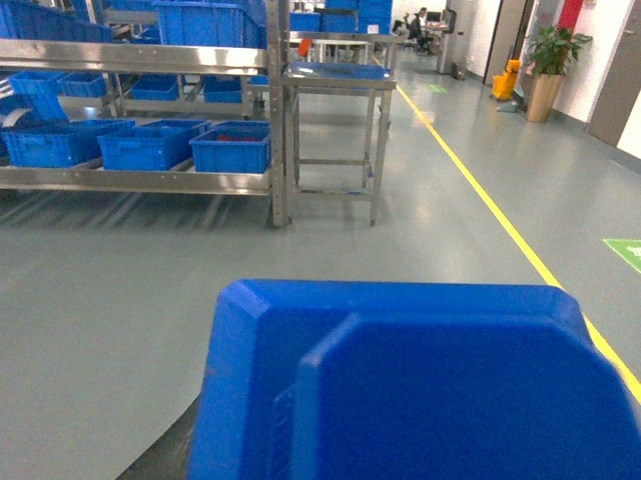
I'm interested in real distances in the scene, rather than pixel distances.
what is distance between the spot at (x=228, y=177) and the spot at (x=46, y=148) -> Around 91.3 centimetres, point to point.
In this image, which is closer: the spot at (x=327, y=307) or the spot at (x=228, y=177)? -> The spot at (x=327, y=307), it seems.
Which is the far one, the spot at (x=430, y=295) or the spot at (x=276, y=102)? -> The spot at (x=276, y=102) lies farther out.
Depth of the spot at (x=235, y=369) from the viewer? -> Around 6.9 centimetres.
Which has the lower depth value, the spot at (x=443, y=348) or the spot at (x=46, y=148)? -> The spot at (x=443, y=348) is closer.
